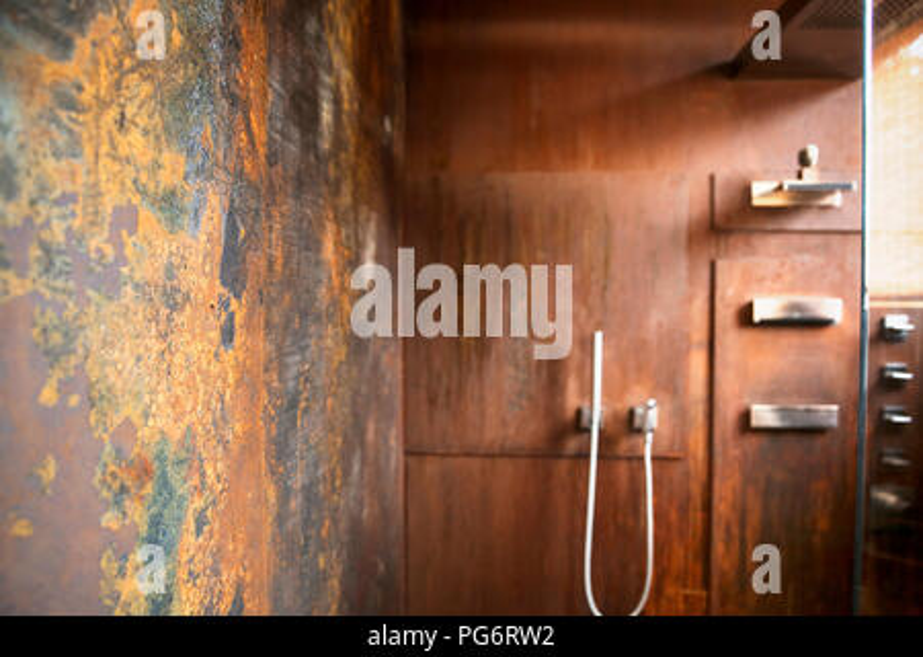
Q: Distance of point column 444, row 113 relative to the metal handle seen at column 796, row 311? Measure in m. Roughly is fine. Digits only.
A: 0.8
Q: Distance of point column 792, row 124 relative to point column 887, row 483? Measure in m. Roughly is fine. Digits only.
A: 0.8
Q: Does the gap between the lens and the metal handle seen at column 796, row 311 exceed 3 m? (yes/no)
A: no
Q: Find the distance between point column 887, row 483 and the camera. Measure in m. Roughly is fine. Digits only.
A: 0.9
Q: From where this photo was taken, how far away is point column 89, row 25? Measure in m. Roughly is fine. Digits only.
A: 0.5
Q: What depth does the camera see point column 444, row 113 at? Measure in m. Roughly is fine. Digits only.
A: 1.3
